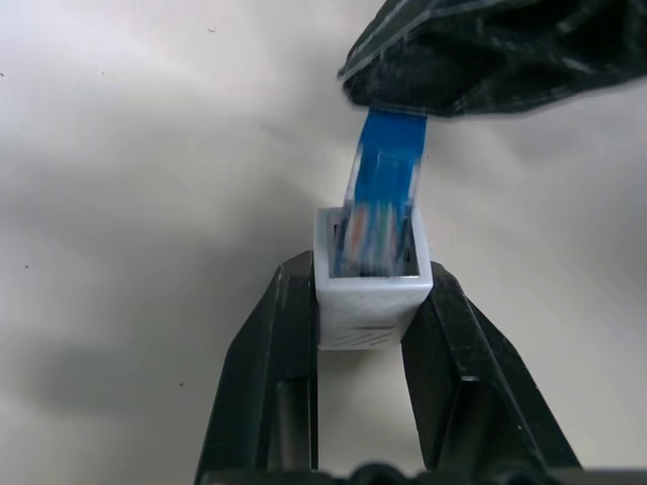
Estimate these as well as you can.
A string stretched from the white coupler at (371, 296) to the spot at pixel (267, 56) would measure 0.091 metres.
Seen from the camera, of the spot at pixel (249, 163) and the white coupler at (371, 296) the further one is the spot at pixel (249, 163).
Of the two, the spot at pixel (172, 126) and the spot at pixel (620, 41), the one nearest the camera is the spot at pixel (620, 41).
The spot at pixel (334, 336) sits 0.087 metres from the camera.
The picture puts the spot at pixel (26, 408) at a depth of 0.091 metres.
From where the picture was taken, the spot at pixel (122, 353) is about 0.096 metres away.
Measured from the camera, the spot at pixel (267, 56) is 0.126 metres away.
